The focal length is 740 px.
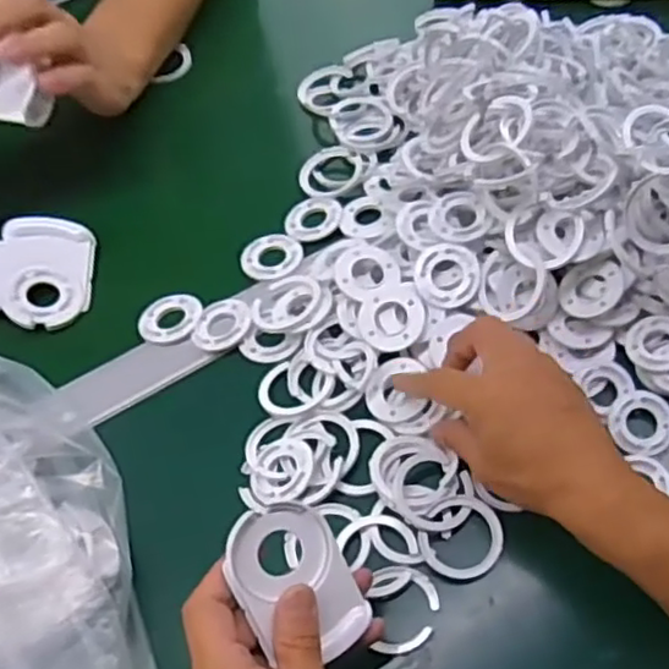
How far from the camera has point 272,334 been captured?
54.0cm

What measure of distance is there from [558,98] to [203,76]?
1.388 ft

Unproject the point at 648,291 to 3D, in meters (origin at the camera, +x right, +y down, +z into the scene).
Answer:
(0.214, -0.030, 0.480)

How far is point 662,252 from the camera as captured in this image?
0.471 meters

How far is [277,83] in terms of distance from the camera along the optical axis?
33.37 inches

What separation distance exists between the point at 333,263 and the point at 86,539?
0.781 ft

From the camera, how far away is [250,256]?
589 millimetres

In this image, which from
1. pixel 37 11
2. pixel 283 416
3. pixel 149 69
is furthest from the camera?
pixel 149 69

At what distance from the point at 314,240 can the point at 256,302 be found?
0.072 metres

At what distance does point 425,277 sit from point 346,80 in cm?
26.4

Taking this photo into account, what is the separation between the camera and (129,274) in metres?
0.839

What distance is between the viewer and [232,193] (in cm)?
85.1

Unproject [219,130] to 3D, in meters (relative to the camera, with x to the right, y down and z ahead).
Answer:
(-0.104, -0.197, 0.841)

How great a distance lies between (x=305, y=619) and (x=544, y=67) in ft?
1.389

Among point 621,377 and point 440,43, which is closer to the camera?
point 621,377

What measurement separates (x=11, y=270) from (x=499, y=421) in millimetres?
386

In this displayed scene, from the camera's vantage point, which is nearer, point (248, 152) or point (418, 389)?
point (418, 389)

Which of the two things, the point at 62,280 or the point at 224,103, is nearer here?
the point at 62,280

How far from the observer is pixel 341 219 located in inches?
23.37

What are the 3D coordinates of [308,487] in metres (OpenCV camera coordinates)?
(-0.014, 0.097, 0.464)

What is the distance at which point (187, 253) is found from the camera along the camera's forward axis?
33.17 inches

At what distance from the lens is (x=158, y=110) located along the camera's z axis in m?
0.811

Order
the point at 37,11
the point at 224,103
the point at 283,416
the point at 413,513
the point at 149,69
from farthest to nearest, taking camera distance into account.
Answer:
the point at 224,103 → the point at 149,69 → the point at 37,11 → the point at 283,416 → the point at 413,513
